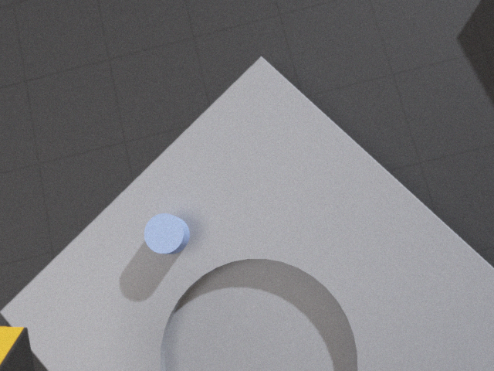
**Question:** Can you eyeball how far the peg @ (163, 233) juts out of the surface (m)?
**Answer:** 0.008 m.

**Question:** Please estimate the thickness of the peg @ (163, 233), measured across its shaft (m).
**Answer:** 0.011 m.

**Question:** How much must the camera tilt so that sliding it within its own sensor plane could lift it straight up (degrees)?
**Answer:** 80 degrees.

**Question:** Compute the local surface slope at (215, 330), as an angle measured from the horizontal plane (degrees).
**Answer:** 0 degrees.

